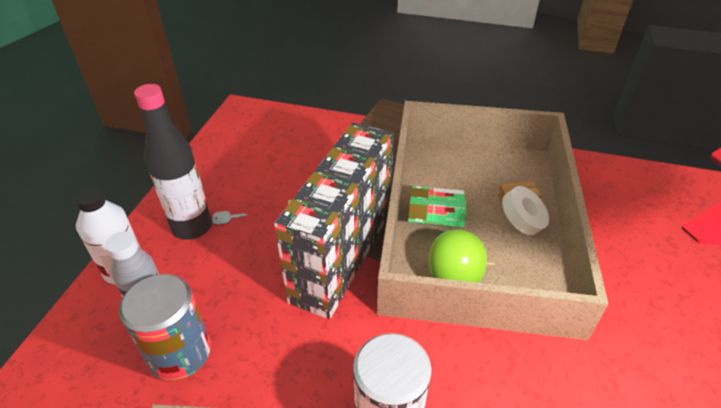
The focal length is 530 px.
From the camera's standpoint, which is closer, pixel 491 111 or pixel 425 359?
pixel 425 359

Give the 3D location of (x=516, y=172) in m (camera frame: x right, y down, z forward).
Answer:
(0.257, -0.052, 0.865)

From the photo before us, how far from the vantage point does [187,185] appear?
0.702m

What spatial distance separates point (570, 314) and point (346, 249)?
275mm

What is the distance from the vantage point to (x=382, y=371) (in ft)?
1.625

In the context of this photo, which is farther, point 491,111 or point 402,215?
point 491,111

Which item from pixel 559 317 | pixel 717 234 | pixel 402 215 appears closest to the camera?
pixel 717 234

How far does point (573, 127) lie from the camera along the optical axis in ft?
8.104

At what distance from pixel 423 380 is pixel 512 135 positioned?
53.1 cm

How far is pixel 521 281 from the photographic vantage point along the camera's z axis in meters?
0.703

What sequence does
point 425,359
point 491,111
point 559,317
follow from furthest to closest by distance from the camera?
point 491,111
point 559,317
point 425,359

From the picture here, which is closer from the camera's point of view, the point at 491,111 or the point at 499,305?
the point at 499,305

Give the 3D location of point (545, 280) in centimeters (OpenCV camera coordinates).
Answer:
(24.8, 10.2, 70.5)

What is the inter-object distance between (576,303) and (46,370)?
0.619 meters

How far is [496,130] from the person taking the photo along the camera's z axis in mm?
891

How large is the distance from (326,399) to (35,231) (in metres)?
1.852

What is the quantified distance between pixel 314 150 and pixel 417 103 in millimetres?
193

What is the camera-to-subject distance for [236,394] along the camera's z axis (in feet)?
1.950

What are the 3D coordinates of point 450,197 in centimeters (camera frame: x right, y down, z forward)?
(13.1, -0.9, 76.5)

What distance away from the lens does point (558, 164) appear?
82.5cm

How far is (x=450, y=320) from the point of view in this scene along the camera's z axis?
0.656 m

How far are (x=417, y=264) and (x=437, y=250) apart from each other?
0.074 m

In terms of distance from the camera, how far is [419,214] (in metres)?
0.742
